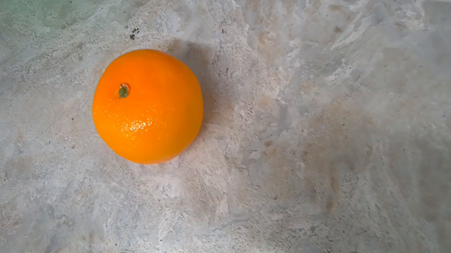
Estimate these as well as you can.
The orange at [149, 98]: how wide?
2.9 inches
